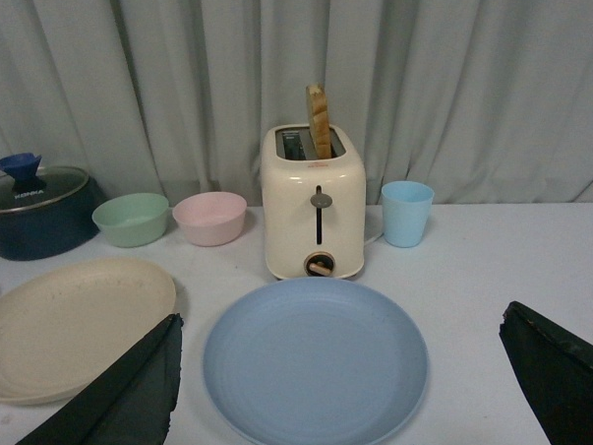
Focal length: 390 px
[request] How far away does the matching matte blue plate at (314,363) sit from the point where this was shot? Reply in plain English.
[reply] Estimated at 0.406m.
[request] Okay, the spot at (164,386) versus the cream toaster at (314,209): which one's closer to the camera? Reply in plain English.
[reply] The spot at (164,386) is nearer the lens.
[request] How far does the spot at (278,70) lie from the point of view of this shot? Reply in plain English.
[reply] It's 0.592m away.
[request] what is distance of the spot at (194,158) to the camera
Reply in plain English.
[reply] It's roughly 0.666m from the lens.
